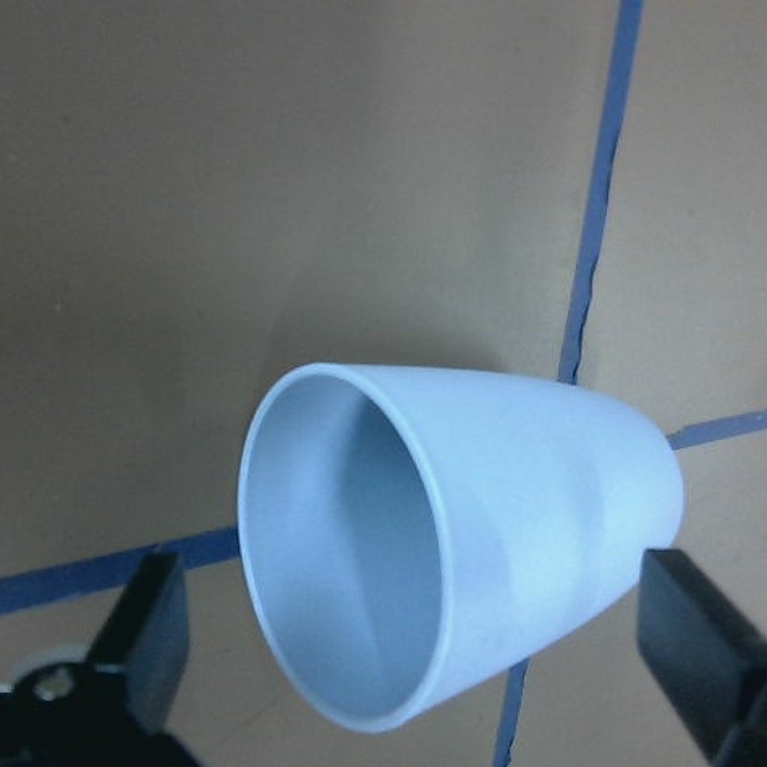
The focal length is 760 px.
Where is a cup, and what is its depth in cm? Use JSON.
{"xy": [442, 518], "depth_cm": 13.8}
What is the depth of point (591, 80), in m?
0.219
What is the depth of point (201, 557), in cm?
20.0
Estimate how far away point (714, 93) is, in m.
0.248
